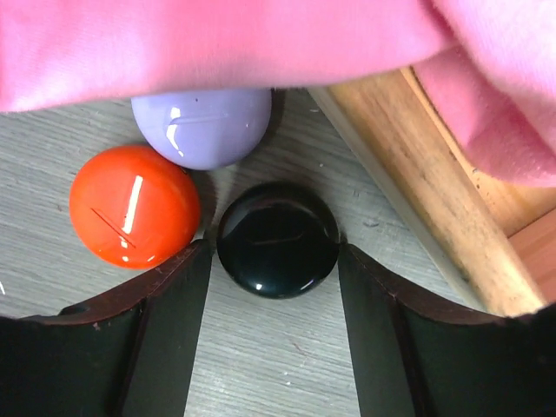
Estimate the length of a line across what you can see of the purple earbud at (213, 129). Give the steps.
Real size ~ 4.3 cm
Opposite edges: (142, 132), (266, 128)
Size in pixels = sqrt((266 - 142)**2 + (132 - 128)**2) = 124 px
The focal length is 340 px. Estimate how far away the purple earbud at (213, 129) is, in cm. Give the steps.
Depth = focal length * real size / size in pixels = 340 * 4.3 / 124 = 11.8 cm
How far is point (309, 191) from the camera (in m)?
0.14
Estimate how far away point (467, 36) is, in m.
0.07
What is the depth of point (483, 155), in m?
0.12
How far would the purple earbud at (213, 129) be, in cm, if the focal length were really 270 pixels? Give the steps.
Depth = focal length * real size / size in pixels = 270 * 4.3 / 124 = 9.4 cm
